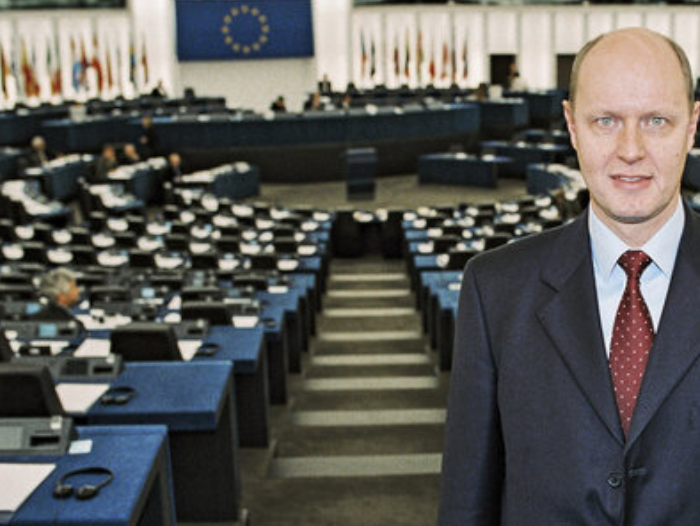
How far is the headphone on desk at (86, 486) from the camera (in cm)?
328.9
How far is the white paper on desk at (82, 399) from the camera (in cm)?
453.9
